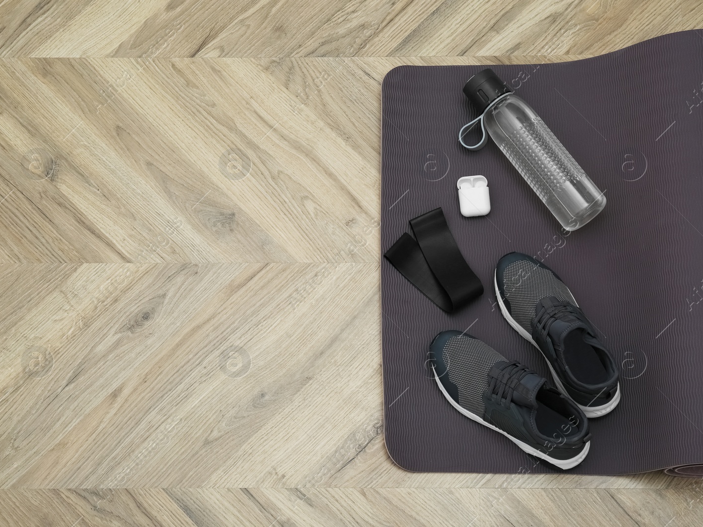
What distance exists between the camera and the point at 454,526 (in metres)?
1.02

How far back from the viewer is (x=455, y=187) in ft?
3.62

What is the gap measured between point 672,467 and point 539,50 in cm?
88

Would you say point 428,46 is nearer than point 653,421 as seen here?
No

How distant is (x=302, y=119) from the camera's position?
114cm

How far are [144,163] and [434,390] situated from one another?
78 centimetres

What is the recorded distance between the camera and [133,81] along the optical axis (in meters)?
1.15

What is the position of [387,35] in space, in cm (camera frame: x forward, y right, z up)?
(117, 8, 51)

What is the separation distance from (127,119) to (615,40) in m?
1.09

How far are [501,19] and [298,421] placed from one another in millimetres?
974

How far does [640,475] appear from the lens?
3.37 feet

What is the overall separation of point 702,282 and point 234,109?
0.99 metres

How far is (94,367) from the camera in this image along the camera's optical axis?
1062 mm

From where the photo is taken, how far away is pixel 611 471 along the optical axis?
3.32ft

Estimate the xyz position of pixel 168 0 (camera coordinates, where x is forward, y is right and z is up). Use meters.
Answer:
(1.17, -0.42, 0.60)

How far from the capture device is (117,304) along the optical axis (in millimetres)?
1079

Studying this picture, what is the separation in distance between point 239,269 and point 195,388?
26 centimetres

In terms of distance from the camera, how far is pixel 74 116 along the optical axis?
1.14 metres

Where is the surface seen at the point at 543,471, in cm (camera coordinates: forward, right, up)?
(102, 37, -40)
